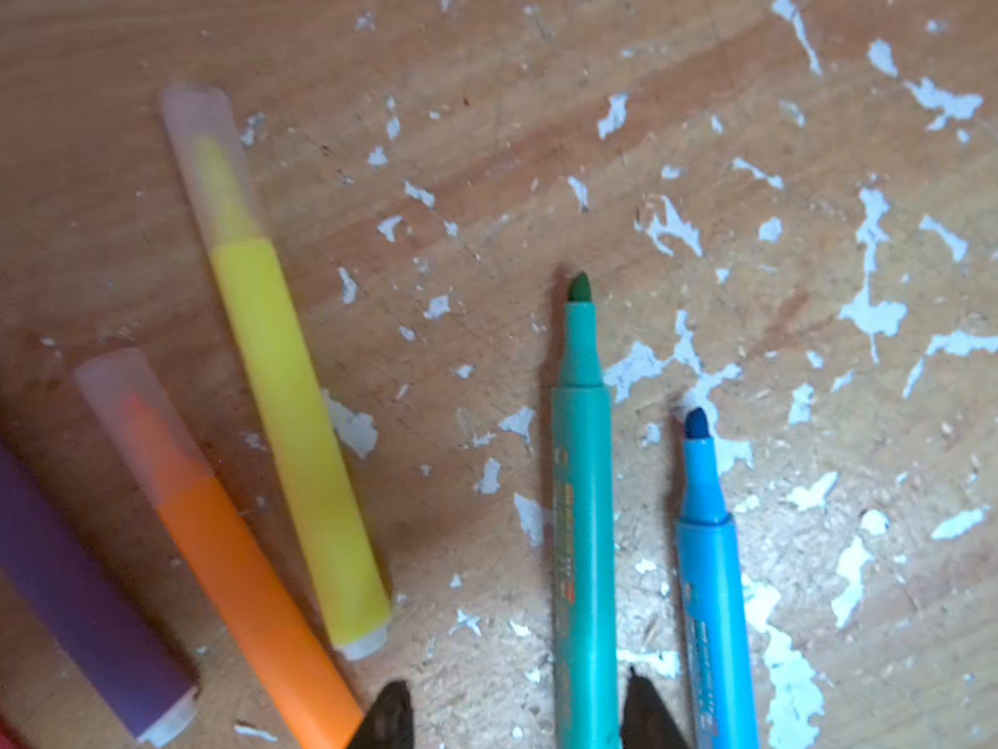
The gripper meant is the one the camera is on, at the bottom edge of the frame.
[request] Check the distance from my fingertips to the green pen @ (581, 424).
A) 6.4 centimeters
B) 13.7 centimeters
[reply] A)
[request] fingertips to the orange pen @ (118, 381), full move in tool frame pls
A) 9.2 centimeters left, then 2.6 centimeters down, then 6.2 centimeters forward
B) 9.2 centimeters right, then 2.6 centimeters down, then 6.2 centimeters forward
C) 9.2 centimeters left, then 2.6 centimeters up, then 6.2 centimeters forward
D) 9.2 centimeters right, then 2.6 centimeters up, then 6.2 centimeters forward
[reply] C)
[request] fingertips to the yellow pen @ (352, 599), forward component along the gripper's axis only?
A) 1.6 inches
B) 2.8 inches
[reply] A)
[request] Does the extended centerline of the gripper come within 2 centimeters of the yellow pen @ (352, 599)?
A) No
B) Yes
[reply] A)
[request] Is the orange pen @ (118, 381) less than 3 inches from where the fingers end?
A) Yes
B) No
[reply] B)
